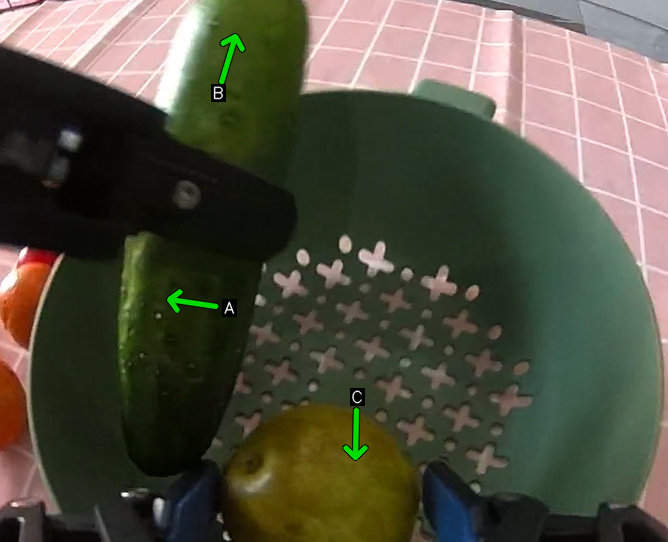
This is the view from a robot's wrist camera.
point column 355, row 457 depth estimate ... 4.6in
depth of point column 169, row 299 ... 4.7in
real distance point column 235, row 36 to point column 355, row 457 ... 4.1in
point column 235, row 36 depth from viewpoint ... 4.2in
